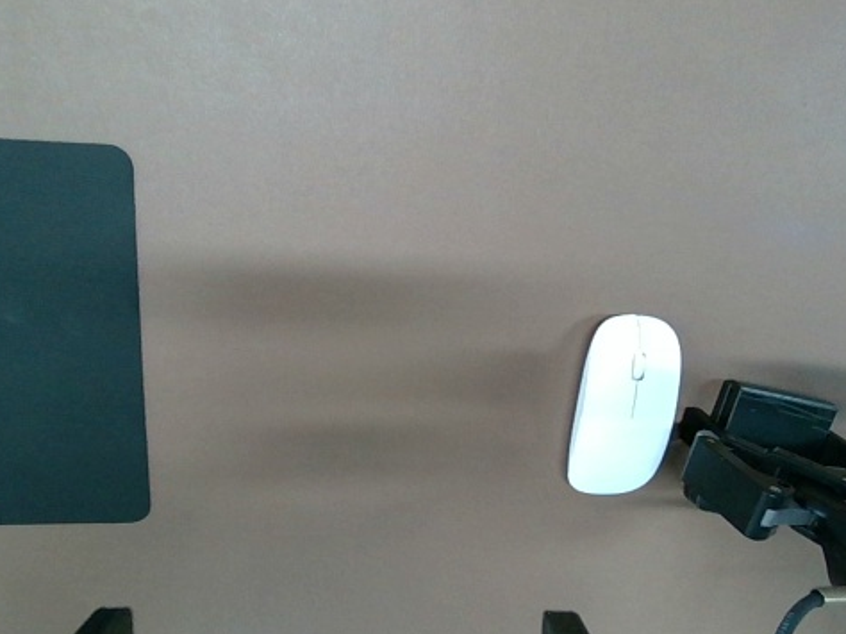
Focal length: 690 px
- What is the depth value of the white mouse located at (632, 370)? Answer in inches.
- About 15.3 in
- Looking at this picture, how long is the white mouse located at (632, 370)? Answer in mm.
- About 110 mm
